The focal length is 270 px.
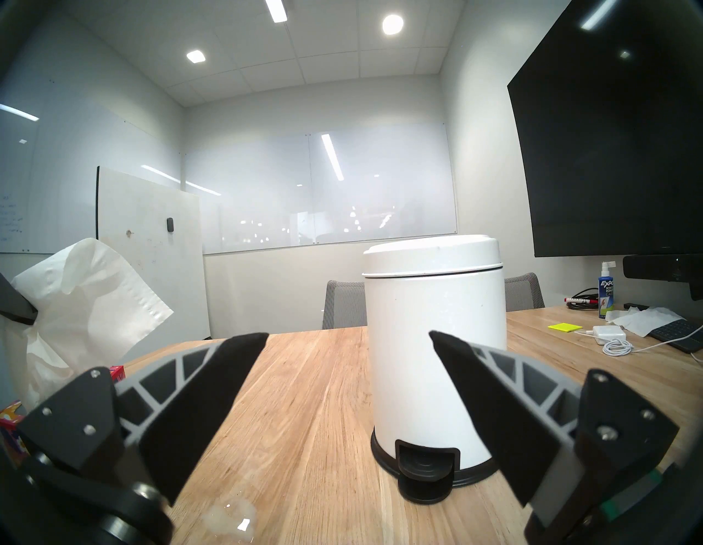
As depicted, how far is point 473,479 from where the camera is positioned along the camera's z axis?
24.8cm

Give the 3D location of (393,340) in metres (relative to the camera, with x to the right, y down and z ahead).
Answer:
(0.049, 0.078, 0.279)

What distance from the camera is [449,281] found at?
0.253m

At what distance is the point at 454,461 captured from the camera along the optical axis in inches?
9.81

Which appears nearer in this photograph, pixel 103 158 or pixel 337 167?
pixel 103 158

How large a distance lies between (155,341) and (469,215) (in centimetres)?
295.0

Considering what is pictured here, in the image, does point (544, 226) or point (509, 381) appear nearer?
point (509, 381)

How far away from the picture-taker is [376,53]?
245.2cm

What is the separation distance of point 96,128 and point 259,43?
161.7 cm

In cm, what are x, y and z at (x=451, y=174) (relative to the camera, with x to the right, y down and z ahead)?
(111.5, -98.4, 276.8)

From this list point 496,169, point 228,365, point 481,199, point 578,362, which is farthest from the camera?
point 481,199

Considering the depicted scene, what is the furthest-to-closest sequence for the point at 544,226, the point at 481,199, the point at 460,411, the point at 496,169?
the point at 481,199 → the point at 496,169 → the point at 544,226 → the point at 460,411

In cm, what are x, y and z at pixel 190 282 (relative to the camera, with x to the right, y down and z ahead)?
(-154.7, 16.2, 252.8)

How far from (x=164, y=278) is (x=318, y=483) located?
2460 mm

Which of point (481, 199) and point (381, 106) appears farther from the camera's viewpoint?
point (381, 106)

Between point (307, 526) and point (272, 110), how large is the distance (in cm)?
348.7

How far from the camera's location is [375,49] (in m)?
2.391

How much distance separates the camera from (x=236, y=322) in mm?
2926

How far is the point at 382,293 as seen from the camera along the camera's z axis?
28.8cm

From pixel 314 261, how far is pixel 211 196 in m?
1.428

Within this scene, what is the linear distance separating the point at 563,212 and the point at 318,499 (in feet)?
4.385

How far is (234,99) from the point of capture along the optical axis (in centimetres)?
295.8

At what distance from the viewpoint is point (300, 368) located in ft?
2.140
